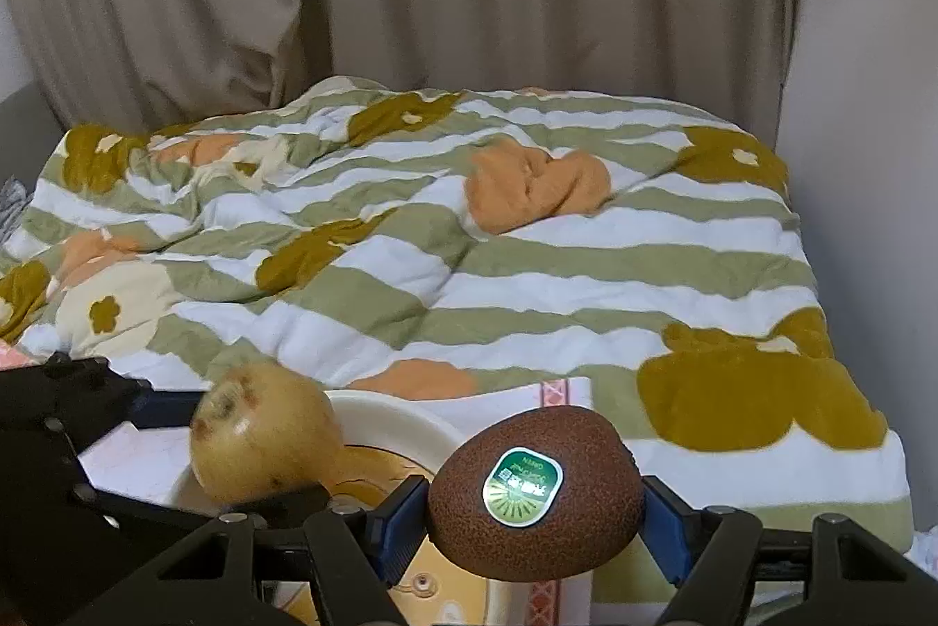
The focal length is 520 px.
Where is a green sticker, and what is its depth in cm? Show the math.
Location: (523, 486)
Opposite edges: (502, 525), (538, 453)
Size in the image = sqrt((538 - 502)**2 + (525 - 453)**2) = 80 px
Real size ~ 1.9 cm
Depth = focal length * real size / size in the image = 520 * 1.9 / 80 = 12.3 cm
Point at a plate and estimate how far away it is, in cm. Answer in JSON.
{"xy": [391, 422], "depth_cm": 26.7}
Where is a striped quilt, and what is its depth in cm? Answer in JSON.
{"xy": [453, 248], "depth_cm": 67.9}
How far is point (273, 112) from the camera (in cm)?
104.0
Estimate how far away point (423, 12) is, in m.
1.027
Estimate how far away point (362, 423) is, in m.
0.272
